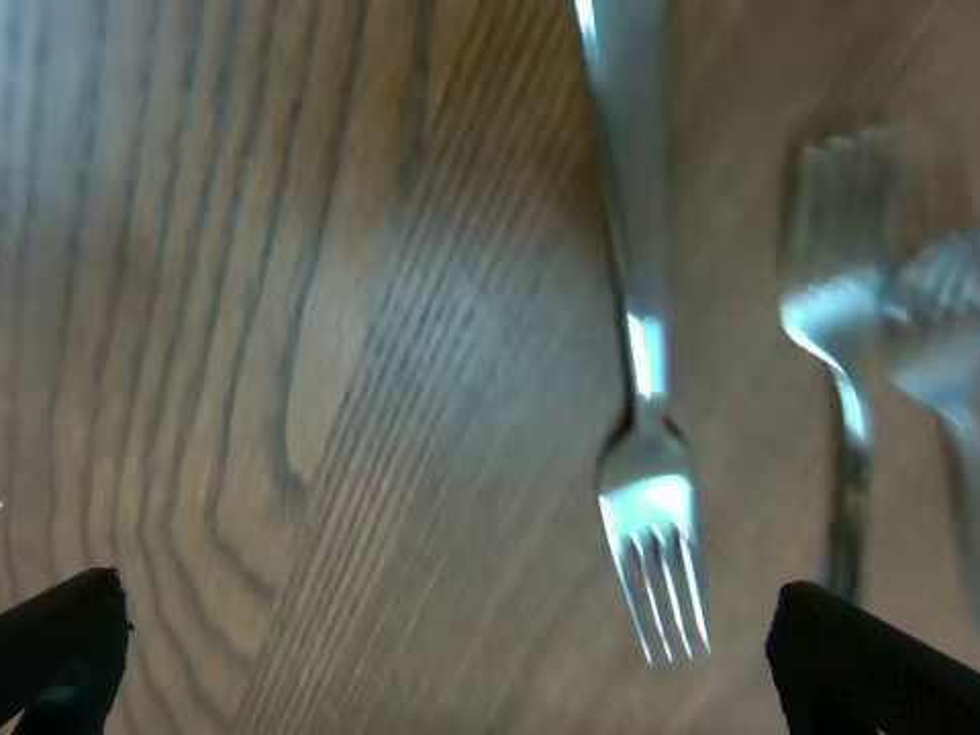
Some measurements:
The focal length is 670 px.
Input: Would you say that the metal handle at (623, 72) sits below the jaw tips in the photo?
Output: no
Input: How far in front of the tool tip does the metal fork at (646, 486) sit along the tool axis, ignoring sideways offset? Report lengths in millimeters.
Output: 77 mm
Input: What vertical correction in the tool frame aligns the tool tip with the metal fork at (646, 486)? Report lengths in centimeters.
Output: down by 3.5 cm
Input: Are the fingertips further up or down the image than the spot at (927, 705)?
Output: up
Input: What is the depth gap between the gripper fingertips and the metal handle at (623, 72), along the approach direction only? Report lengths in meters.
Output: 0.070 m
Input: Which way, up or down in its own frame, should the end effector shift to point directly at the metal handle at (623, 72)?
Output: up
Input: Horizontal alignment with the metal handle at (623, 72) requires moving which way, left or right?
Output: right
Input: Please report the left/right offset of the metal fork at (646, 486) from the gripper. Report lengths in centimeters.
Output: right by 5.3 cm
